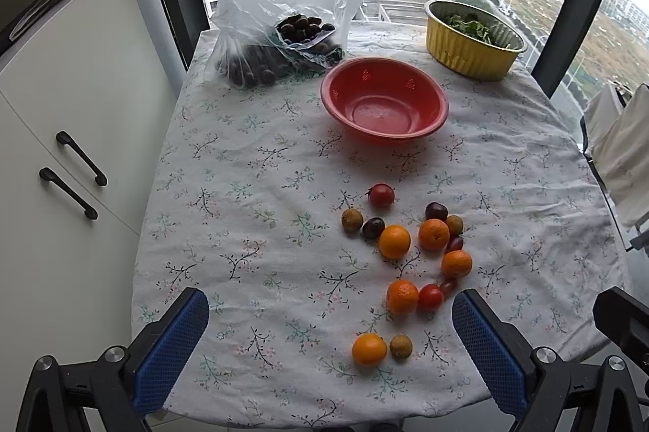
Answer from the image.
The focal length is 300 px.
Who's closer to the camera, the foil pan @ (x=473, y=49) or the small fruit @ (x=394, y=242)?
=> the small fruit
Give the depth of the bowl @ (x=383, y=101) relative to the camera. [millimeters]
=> It's 488 mm away.
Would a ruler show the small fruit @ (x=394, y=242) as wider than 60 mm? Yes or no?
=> No.
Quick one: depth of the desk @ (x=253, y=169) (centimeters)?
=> Around 41.8 cm.
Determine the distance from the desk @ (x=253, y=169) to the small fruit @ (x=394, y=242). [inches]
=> It comes to 8.9 in.
